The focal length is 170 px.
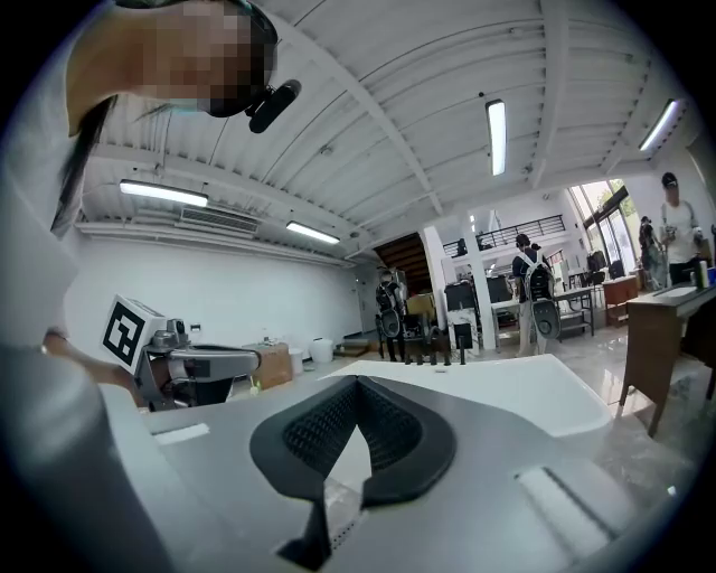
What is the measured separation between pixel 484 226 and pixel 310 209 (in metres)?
7.696

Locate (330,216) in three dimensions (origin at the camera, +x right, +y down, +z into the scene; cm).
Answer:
(-50.9, -127.3, 280.6)

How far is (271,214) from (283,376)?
8.680ft

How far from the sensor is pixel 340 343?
450.1cm

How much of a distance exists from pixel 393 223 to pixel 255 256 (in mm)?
2982

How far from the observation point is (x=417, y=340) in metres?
3.024

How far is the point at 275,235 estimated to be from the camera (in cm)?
319.5

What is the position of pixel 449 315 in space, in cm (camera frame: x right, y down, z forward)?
(143.3, 41.4, 251.4)

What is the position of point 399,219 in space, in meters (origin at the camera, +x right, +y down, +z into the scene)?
(0.860, -1.481, 3.415)

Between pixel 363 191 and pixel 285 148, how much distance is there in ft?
4.239

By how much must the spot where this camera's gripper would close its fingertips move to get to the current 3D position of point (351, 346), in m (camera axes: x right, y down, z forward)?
(-0.188, 1.374, 3.991)

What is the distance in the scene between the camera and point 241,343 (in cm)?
261.3

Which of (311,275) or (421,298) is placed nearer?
(421,298)

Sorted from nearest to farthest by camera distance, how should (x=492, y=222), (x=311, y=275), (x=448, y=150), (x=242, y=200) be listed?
(x=448, y=150), (x=242, y=200), (x=311, y=275), (x=492, y=222)

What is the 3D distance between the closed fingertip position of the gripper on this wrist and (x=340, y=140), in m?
2.147

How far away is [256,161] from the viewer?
1.482 m

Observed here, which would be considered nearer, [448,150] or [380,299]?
[448,150]

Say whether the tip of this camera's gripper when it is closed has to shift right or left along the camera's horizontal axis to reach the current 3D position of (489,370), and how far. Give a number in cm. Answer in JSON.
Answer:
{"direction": "right", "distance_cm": 74.2}

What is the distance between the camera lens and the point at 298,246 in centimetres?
391.5

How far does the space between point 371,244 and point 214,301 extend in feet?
11.134

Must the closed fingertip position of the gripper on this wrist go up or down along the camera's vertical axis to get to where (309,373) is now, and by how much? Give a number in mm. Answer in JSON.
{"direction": "down", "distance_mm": 1497}

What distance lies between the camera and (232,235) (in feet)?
7.818

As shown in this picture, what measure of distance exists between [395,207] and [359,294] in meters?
3.422

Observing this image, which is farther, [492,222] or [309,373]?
[492,222]

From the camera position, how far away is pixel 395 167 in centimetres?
194.2

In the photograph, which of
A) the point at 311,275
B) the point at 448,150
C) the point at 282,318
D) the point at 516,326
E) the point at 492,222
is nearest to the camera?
the point at 448,150

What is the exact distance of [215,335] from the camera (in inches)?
90.08
